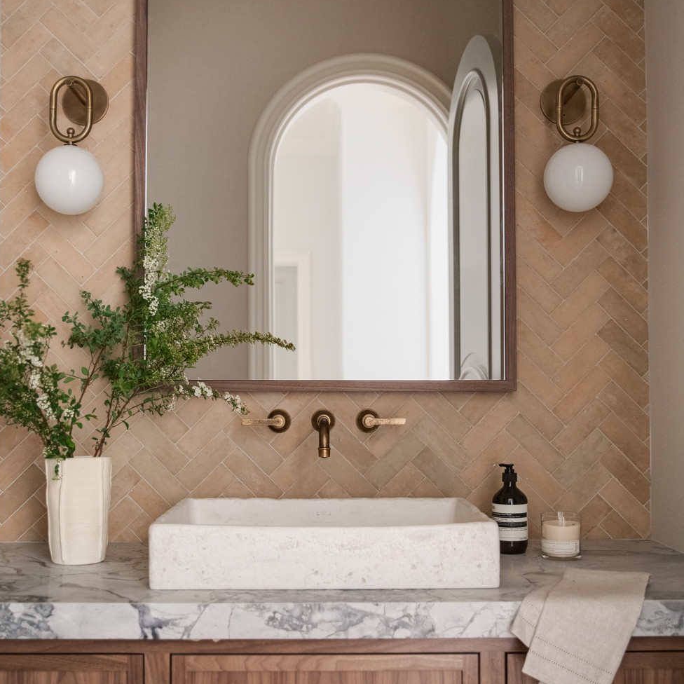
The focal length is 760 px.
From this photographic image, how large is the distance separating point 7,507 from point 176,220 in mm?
786

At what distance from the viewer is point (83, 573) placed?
4.86 feet

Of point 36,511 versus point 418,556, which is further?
point 36,511

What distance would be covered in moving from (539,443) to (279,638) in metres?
0.83

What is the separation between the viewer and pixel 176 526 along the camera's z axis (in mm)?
1361

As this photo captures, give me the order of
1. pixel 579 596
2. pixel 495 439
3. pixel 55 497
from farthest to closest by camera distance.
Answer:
1. pixel 495 439
2. pixel 55 497
3. pixel 579 596

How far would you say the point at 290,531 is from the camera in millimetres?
1363

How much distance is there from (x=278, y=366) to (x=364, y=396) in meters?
0.22

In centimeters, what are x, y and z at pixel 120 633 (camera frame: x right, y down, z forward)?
(-37, 49, 128)

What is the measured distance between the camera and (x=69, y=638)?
1.28m

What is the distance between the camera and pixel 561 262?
1.85 metres

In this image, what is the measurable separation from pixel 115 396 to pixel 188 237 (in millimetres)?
416

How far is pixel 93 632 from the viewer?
50.2 inches

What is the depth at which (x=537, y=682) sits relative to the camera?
1.31 m

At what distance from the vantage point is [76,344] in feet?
5.91

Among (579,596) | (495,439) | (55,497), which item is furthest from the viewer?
(495,439)

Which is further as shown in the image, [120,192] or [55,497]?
[120,192]

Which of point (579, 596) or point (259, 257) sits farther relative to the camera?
point (259, 257)

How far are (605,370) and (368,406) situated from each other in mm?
574

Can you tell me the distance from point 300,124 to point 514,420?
874mm

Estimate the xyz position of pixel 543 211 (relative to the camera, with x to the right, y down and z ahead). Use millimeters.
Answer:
(490, -316, 1861)

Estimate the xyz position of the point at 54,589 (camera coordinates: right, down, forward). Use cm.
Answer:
(-52, 44, 137)

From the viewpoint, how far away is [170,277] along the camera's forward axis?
68.5 inches
